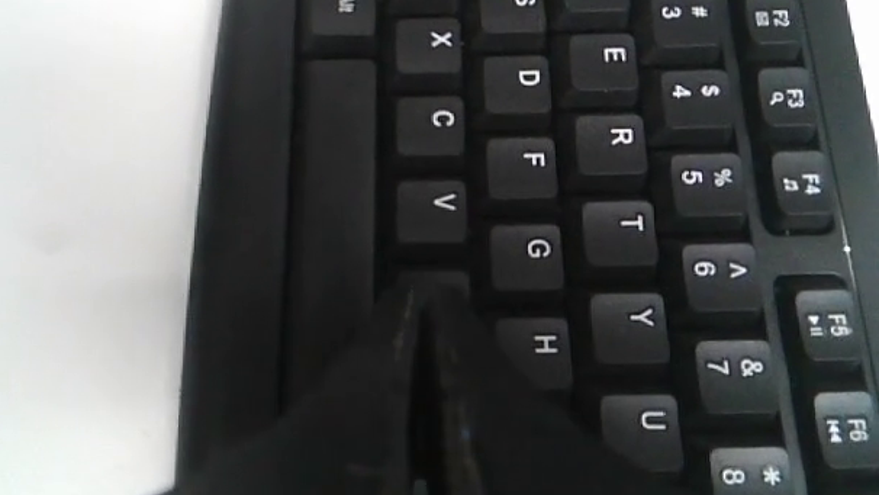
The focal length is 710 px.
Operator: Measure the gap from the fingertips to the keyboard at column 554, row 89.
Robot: The gap is 2.9 in.
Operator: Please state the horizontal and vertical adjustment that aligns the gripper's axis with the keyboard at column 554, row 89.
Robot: Move 1.2 in to the right and 1.4 in up.
